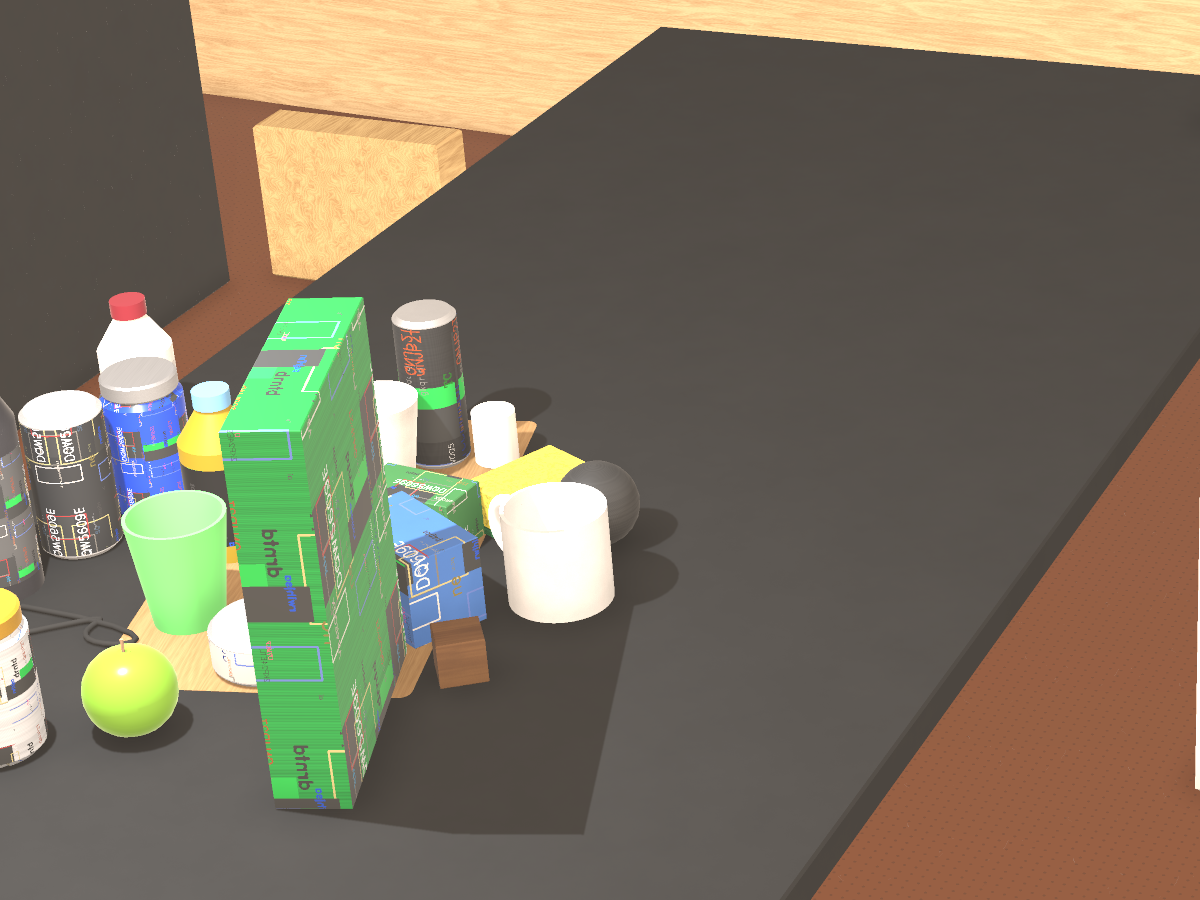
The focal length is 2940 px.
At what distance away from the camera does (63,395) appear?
7.666ft

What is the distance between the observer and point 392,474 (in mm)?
2332

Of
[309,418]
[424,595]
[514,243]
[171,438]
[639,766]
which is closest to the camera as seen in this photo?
[309,418]

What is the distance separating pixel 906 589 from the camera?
2203 millimetres

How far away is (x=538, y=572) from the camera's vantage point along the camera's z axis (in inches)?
85.88

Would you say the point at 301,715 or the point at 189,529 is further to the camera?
the point at 189,529

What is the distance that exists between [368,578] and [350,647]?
7.3 cm

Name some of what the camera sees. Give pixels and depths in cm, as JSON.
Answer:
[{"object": "box", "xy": [315, 550], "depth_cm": 190.4}]

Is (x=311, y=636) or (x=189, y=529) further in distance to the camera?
(x=189, y=529)

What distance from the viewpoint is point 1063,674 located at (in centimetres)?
359.1

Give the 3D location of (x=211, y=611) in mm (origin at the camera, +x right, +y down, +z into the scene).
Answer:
(-293, 122, 2223)

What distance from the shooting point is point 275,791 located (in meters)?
1.995

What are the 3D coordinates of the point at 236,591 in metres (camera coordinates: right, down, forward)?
(-0.282, 0.110, 2.280)

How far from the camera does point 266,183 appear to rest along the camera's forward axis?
481.8cm

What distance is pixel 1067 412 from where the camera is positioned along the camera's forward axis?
244.4cm

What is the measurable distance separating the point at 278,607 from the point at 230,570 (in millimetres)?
392

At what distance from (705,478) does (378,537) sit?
0.391 m

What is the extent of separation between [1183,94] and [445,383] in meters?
1.051
